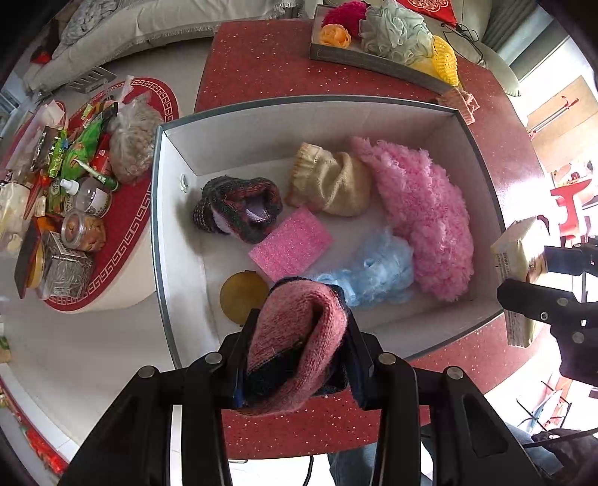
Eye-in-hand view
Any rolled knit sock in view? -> yes
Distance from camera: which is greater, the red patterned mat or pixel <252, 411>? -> the red patterned mat
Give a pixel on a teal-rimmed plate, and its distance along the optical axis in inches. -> The camera can't see the teal-rimmed plate from here.
